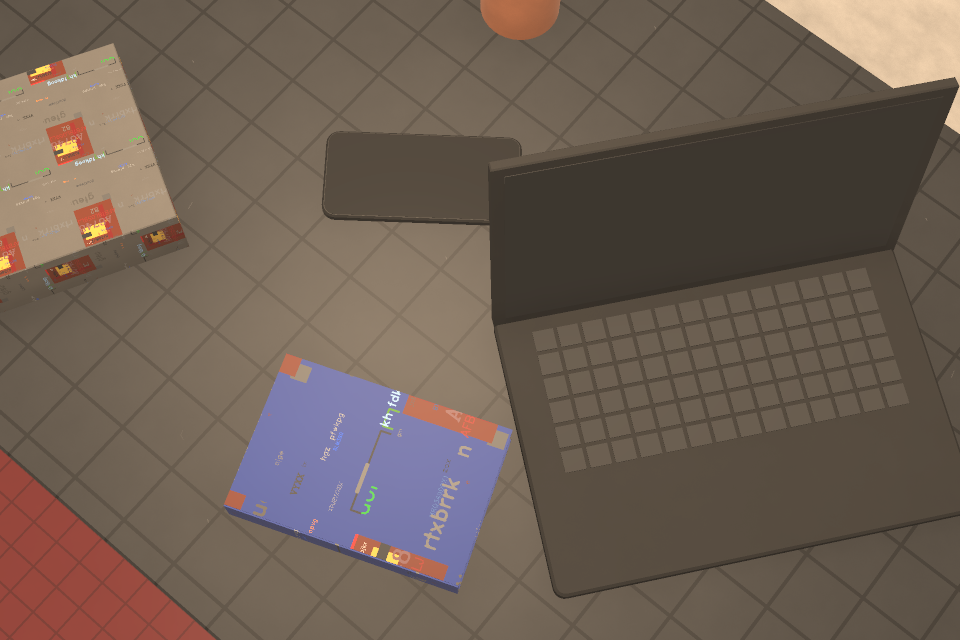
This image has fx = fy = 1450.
<question>How far apart are the laptop located at (721, 338) and the surface at (828, 594) in real space, point to point in cm? A rough figure will do. Return JSON.</question>
<answer>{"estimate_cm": 20}</answer>
<question>Can you tell how far the surface at (592, 230) is from the camera in cm? A rough figure will do. Return JSON.</question>
<answer>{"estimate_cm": 101}</answer>
<question>the depth at the book located at (370, 472) in cm? A rough figure will do. Return JSON.</question>
<answer>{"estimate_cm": 104}</answer>
